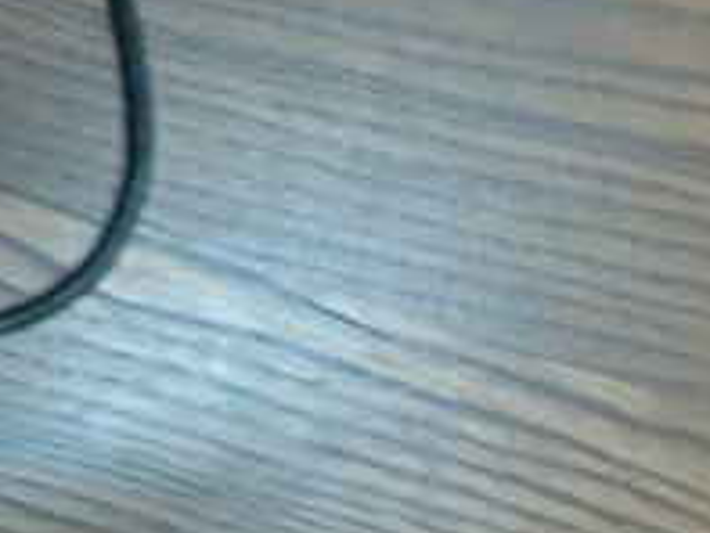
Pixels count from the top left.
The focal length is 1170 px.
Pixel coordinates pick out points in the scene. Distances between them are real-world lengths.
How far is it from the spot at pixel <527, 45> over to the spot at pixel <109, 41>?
0.092 meters
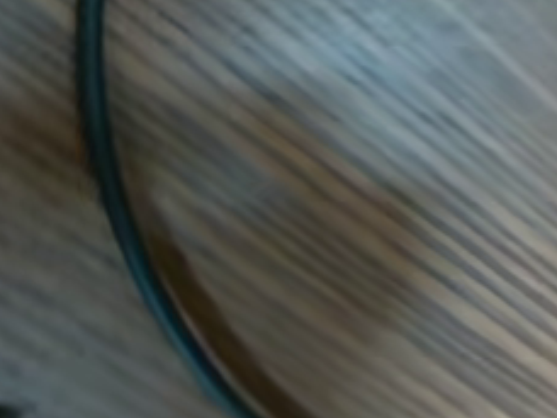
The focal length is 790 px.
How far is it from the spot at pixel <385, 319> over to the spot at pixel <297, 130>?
0.043 meters
